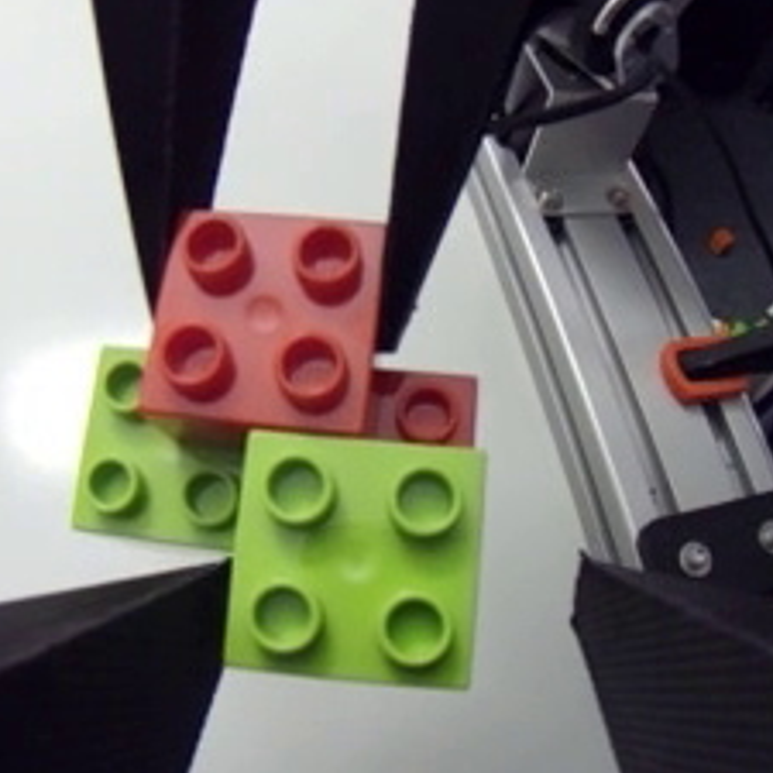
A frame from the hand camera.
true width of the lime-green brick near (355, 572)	31 millimetres.
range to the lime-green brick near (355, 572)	96 millimetres.
